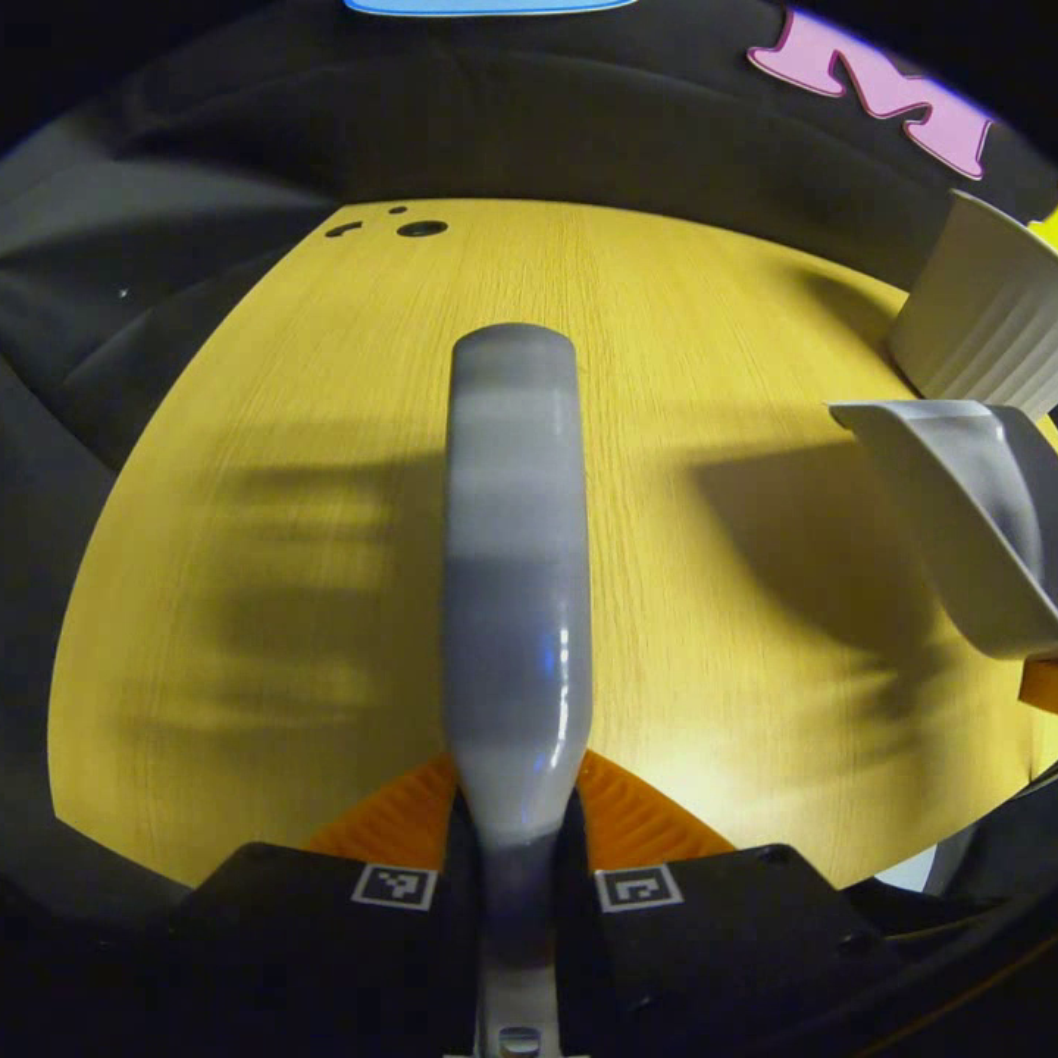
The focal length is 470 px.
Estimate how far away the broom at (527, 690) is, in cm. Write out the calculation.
True span ≈ 3.3 cm
Edges: (444, 690), (591, 690)
Span in the image = 591 − 444 = 147 px
Distance from the camera = focal length × true span / span in the image = 470 × 3.3 / 147 = 10.6 cm
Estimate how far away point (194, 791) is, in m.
0.15
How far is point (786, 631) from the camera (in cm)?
20.5
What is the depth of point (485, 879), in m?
0.08
